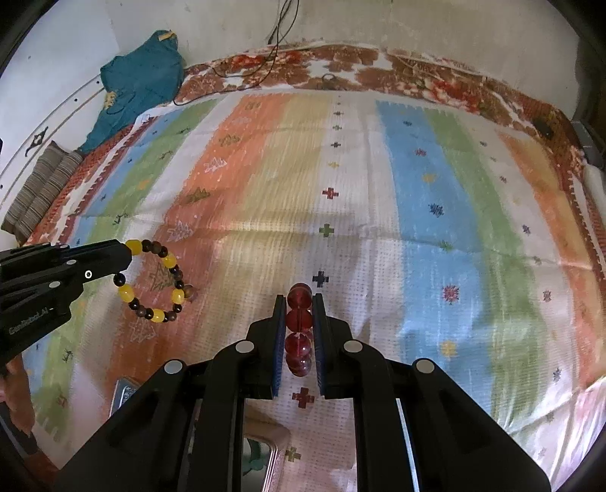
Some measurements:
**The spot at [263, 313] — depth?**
approximately 218 millimetres

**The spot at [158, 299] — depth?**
approximately 229 millimetres

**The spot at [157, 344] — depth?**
approximately 202 millimetres

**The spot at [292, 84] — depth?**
approximately 509 millimetres

